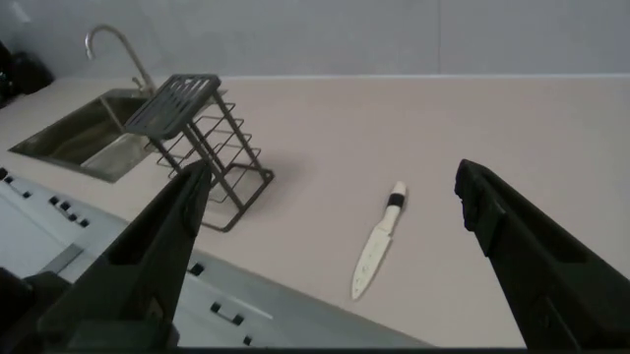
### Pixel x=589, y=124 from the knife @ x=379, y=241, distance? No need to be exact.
37 cm.

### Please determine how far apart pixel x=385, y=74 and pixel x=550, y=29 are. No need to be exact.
34 cm.

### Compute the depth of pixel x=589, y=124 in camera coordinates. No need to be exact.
48 cm.

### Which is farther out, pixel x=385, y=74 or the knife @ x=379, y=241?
Pixel x=385, y=74.

